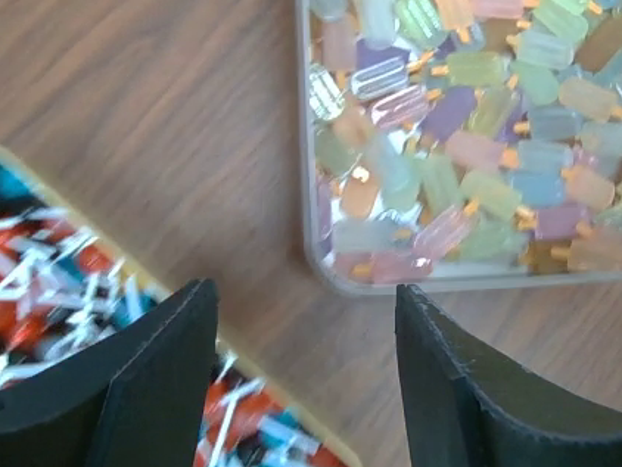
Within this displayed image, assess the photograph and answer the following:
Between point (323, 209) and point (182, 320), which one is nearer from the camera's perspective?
point (182, 320)

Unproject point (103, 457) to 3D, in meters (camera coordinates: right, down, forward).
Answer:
(-0.027, 0.029, 0.077)

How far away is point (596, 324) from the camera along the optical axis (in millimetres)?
276

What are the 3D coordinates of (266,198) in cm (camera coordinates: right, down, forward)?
(-2.0, -1.6, 26.2)

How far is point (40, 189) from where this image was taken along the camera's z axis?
0.781 feet

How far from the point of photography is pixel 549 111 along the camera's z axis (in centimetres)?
26.7

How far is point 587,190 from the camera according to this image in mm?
270

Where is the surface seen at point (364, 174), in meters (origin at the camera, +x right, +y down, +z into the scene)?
(0.025, -0.027, 0.262)

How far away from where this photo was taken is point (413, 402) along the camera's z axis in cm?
11.8

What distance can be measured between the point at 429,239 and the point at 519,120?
2.84 inches

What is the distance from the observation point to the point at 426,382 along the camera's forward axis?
104mm

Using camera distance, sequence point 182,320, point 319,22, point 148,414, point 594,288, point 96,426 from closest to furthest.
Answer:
point 96,426
point 148,414
point 182,320
point 319,22
point 594,288

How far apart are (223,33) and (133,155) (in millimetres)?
69

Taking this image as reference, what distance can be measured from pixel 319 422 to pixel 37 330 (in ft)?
0.41

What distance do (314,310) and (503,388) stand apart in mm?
184

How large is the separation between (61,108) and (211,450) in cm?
16.0

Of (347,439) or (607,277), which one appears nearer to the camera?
(607,277)

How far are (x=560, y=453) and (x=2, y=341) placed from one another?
0.766ft

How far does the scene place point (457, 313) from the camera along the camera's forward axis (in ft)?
0.88

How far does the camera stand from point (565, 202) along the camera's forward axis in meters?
0.27

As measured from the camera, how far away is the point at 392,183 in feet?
0.86

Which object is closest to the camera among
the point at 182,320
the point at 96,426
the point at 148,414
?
the point at 96,426

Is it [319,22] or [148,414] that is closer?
[148,414]
